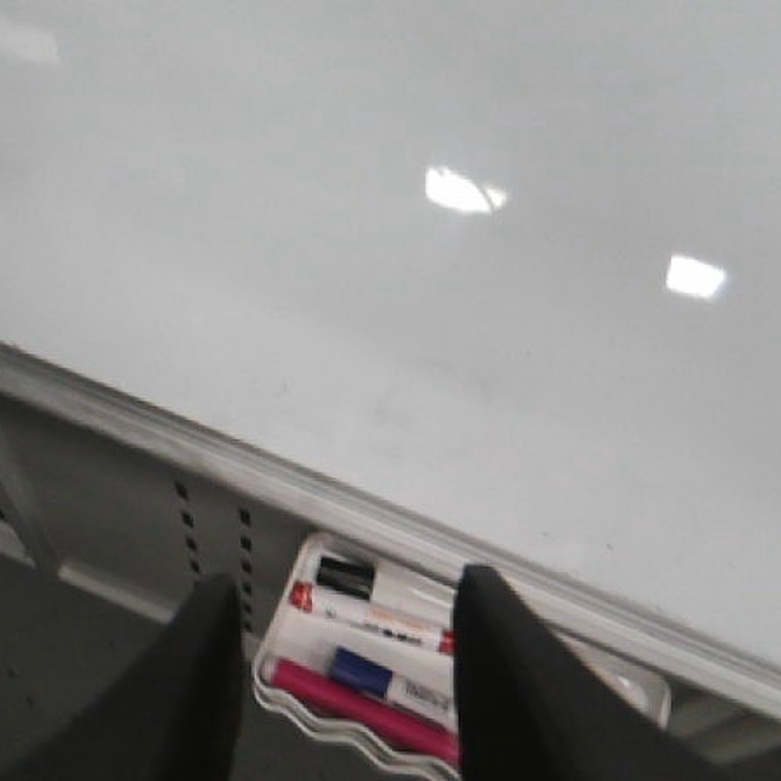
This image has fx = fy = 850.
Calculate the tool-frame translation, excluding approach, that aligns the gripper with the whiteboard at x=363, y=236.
Right 0.4 cm / up 2.1 cm.
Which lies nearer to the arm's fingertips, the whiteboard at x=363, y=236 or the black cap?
The whiteboard.
